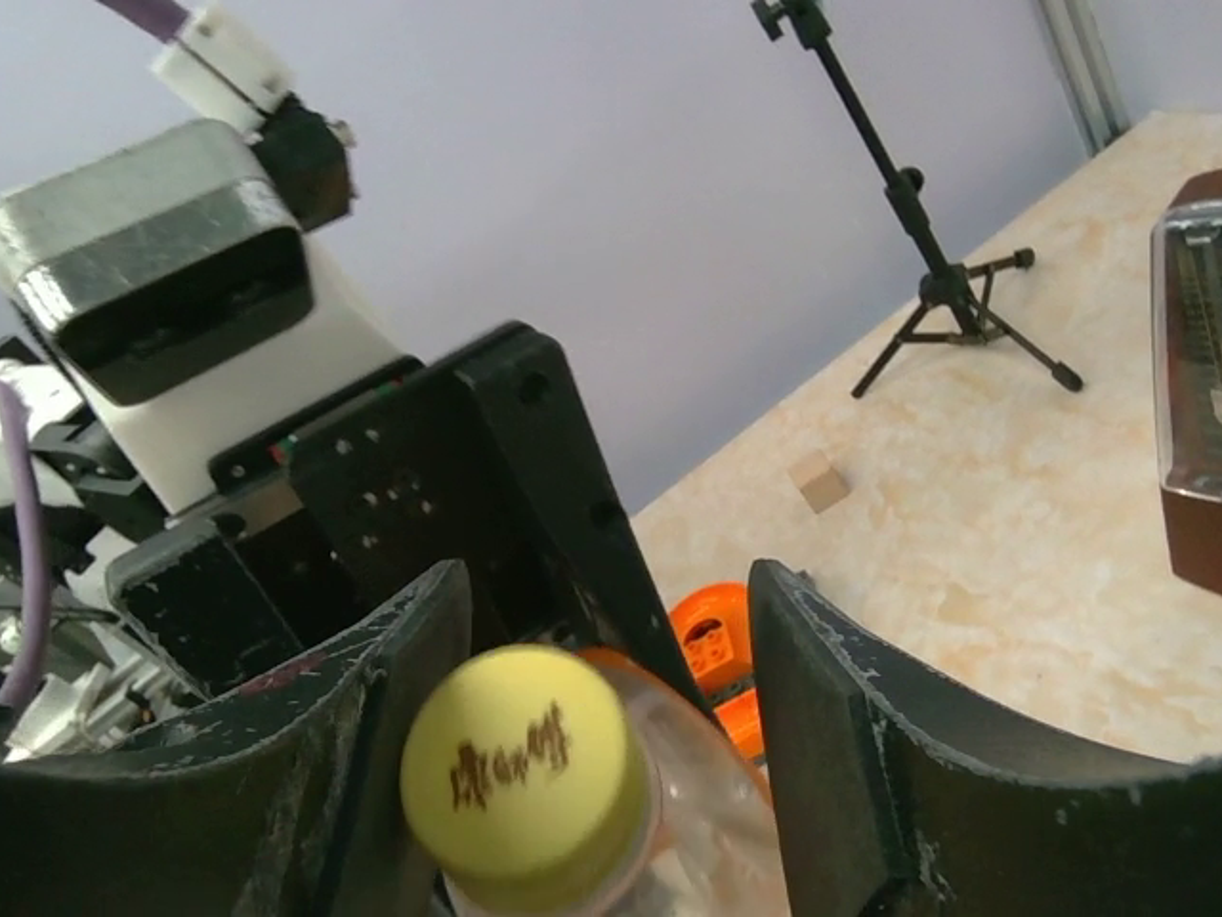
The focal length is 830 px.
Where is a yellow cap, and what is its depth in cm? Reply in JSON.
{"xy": [522, 755], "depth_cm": 9.7}
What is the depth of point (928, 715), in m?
0.080
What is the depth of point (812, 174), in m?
0.764
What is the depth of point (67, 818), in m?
0.044
